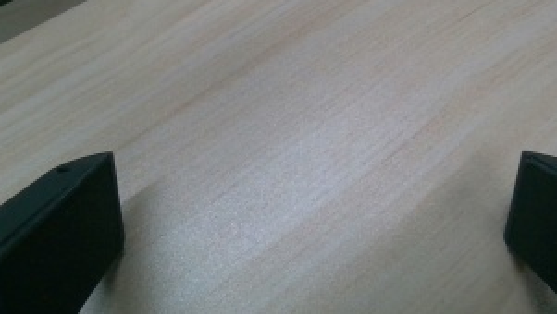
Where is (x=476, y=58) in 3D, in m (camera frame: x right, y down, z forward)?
(0.064, -0.032, 0.128)

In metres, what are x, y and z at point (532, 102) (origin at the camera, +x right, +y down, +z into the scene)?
(0.077, -0.017, 0.121)

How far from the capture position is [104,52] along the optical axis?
12.9 centimetres

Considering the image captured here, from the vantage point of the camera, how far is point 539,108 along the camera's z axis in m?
0.12

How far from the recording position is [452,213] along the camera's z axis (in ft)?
0.36

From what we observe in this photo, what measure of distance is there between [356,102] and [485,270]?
0.06m

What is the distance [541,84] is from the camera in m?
0.12

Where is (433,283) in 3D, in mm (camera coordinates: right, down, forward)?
(39, 32, 102)

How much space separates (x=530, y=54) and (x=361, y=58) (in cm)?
5.4

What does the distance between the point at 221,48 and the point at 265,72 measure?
1.7 centimetres

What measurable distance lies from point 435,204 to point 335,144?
31 millimetres

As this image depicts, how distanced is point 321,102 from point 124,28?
0.232ft

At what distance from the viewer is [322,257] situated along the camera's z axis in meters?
0.10

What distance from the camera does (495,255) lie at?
4.10 inches

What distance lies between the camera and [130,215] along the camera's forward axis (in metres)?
0.11

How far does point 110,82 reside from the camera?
12.5 cm

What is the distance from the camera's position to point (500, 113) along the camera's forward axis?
11.9 cm

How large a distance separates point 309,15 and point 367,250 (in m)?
0.08
